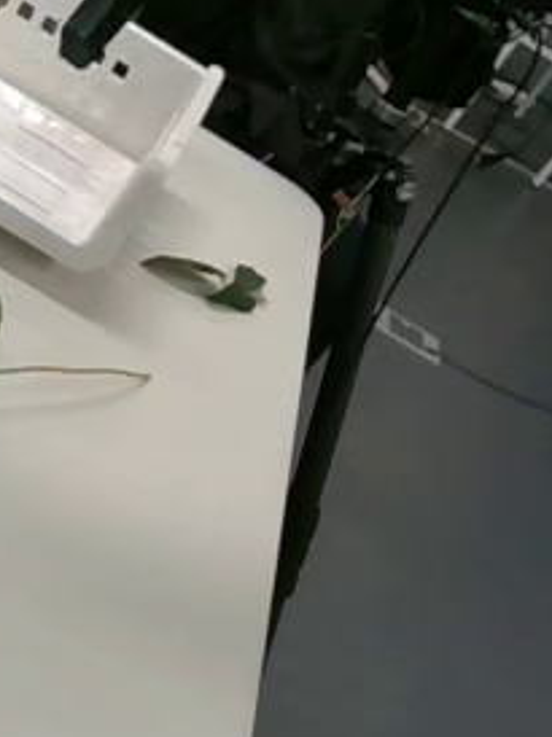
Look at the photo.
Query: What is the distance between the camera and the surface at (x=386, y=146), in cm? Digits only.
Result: 124.1
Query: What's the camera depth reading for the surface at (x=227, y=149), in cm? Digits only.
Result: 112.7
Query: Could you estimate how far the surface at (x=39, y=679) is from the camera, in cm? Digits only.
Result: 50.4
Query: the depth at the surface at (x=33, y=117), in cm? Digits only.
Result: 91.4
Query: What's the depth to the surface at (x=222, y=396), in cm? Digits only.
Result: 77.2
